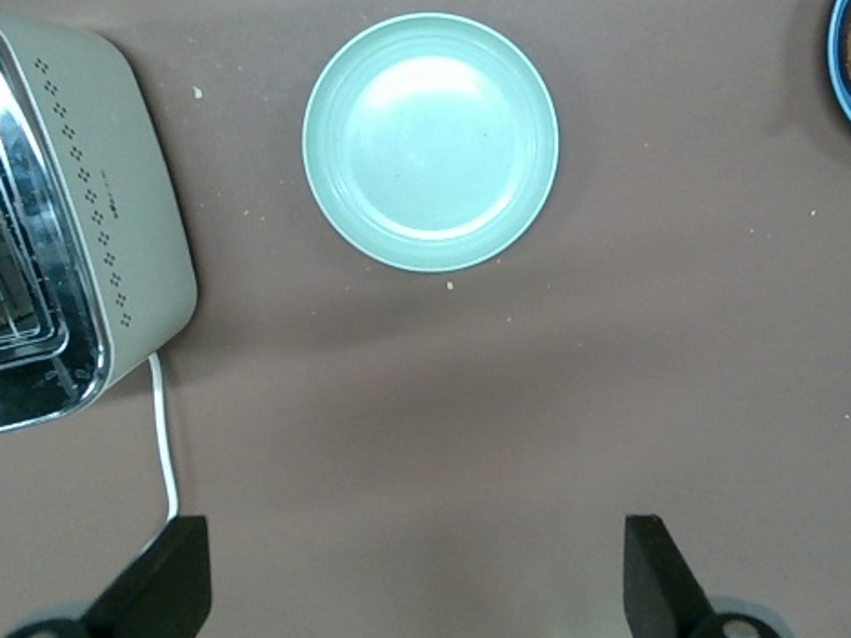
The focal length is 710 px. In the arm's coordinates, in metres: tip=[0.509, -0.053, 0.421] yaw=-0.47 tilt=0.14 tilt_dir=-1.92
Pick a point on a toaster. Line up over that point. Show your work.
Toaster: at (15, 137)
Spot straight below the gripper: (442, 222)
Error right in the image ≈ -0.230 m
Error up in the image ≈ 0.083 m
Image right, in the arm's axes = (cos(yaw), sin(yaw)) = (cos(-0.47), sin(-0.47)) = (0.892, -0.453)
Image up, in the arm's axes = (-sin(yaw), cos(yaw)) = (0.453, 0.892)
Move = error right × image right + error up × image up = -0.230 × (0.892, -0.453) + 0.083 × (0.453, 0.892) = (-0.168, 0.178) m
Target = tip + move = (0.509, -0.053) + (-0.168, 0.178) = (0.341, 0.125) m
Length of the move = √((-0.168)² + 0.178²) = 0.245 m
Lined up before moving (within 0.02 m)? 0.245 ≥ 0.02, so no
